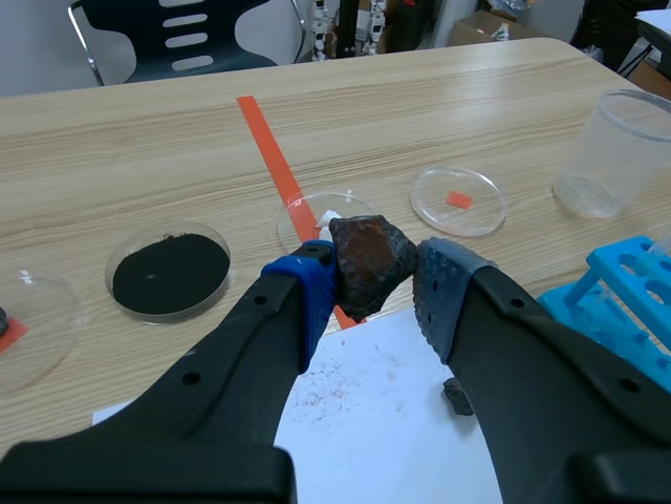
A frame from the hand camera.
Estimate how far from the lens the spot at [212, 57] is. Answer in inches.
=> 44.2
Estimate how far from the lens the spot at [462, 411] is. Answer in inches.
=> 9.9
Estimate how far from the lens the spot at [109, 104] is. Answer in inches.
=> 17.6
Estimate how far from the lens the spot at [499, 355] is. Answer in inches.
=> 4.1
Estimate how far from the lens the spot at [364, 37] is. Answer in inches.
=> 70.1
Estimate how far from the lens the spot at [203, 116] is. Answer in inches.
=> 17.6
